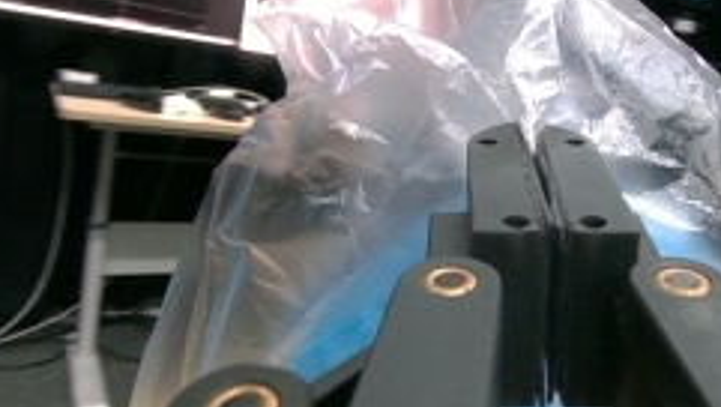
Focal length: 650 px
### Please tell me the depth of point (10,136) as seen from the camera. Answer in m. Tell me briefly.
About 1.89 m from the camera.

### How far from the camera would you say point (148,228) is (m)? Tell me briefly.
Around 1.92 m.

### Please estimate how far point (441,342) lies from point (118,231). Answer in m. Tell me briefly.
Close to 1.93 m.

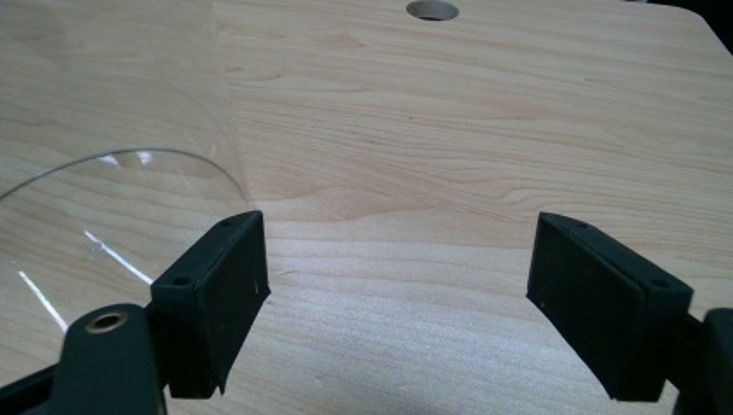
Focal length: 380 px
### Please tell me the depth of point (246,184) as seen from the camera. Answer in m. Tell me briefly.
About 0.20 m from the camera.

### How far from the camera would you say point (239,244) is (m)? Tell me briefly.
Around 0.08 m.

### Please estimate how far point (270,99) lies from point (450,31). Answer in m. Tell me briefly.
Close to 0.17 m.

